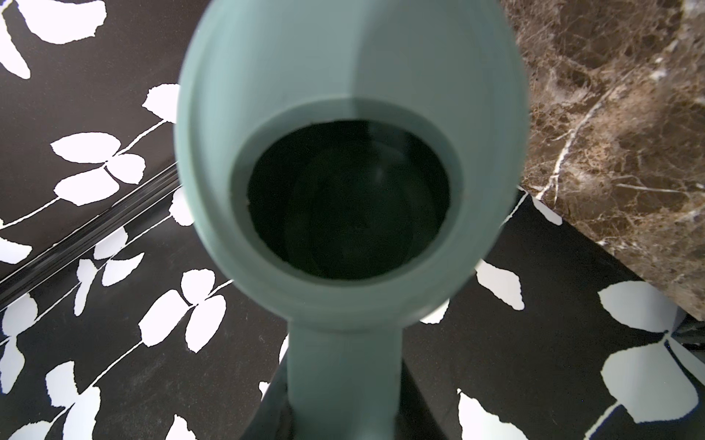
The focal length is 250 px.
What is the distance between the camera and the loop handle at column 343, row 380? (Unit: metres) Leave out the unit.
0.060
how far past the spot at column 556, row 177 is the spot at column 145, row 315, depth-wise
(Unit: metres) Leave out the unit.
0.126
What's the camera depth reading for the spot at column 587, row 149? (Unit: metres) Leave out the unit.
0.263
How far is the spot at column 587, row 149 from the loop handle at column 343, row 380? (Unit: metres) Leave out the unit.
0.343
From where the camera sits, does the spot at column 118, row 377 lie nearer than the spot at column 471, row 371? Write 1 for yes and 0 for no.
0
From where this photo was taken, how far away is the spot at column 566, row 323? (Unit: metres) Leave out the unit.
0.330
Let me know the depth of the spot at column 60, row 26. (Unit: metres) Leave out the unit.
0.336
